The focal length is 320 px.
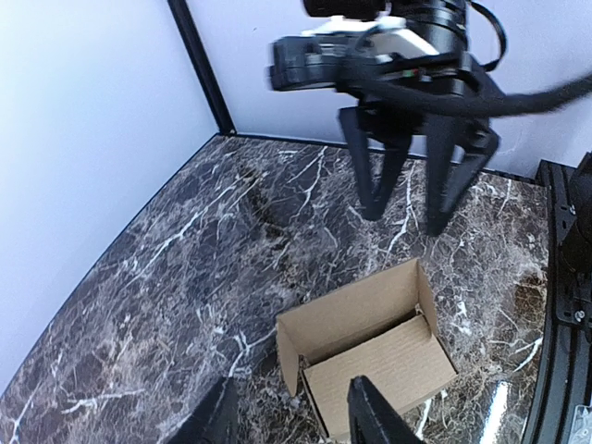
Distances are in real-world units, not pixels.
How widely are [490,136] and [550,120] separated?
396 mm

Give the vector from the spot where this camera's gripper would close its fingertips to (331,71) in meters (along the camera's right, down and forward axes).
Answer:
(0.018, -0.124, 0.043)

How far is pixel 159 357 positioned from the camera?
37.5 cm

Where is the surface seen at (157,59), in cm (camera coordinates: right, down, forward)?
(-28.1, -35.4, 58.4)

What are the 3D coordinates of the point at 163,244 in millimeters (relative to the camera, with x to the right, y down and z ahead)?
(-216, 37, 522)

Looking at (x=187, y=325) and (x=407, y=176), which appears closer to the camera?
(x=187, y=325)

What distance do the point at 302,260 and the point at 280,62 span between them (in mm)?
329

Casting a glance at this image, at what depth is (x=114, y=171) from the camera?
0.568m

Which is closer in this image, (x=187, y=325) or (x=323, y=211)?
(x=187, y=325)

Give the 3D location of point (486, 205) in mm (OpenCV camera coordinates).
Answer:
(295, -26, 410)

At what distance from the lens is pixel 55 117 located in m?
0.435

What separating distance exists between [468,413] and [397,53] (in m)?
0.326

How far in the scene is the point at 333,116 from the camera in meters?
0.626

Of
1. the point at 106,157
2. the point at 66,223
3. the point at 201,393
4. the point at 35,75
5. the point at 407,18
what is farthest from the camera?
the point at 106,157

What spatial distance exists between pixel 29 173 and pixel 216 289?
0.390m

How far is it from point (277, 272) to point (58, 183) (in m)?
0.427

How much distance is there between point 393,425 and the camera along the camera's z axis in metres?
0.063

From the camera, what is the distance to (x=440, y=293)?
345 mm

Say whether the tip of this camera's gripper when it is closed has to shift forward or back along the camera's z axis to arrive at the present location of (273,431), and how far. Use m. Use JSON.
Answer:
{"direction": "back", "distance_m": 0.030}

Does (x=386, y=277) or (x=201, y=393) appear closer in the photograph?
(x=386, y=277)

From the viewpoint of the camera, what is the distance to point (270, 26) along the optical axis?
53.8cm

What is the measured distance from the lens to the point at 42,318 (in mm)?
467

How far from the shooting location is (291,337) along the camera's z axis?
220 mm

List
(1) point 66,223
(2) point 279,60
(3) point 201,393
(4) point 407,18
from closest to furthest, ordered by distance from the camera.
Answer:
(2) point 279,60
(4) point 407,18
(3) point 201,393
(1) point 66,223

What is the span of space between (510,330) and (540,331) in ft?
0.137

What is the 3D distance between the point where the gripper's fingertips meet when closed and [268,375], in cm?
26.8

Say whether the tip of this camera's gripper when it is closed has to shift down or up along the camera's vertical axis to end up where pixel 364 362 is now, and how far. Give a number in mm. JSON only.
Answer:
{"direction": "down", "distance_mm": 50}
